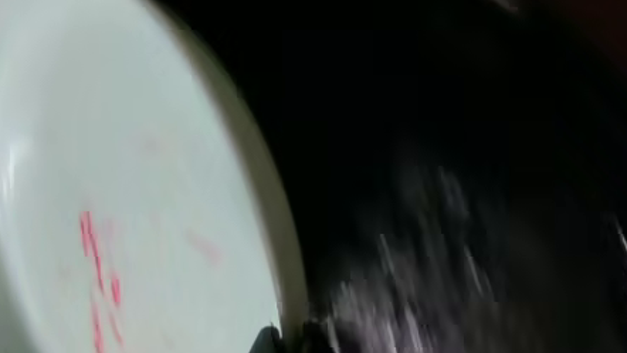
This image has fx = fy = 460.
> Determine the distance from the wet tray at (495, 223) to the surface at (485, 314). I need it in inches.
1.2
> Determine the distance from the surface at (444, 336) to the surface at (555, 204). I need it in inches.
2.2
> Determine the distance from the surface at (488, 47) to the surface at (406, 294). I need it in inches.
3.3
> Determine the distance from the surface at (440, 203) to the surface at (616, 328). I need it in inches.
2.5
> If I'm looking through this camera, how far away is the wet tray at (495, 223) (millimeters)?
151
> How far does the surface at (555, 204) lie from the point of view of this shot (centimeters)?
14.6
